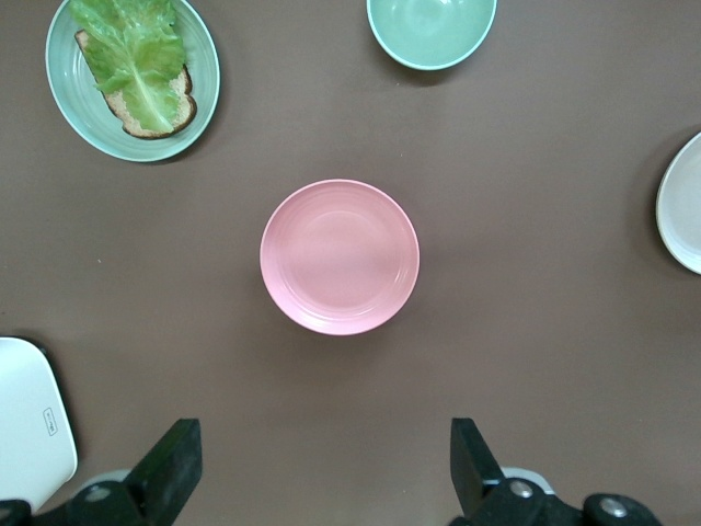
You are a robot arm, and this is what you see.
The pink plate at 340,247 is roughly 197 mm across.
The depth at the green bowl at 424,33 is 485 mm.
